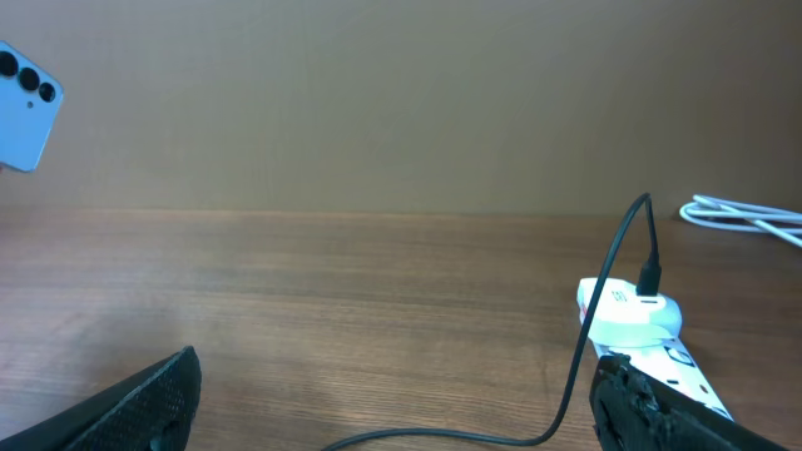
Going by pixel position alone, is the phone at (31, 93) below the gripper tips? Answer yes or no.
No
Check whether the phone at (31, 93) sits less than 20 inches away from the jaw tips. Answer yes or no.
Yes
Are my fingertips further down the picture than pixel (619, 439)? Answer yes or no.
No
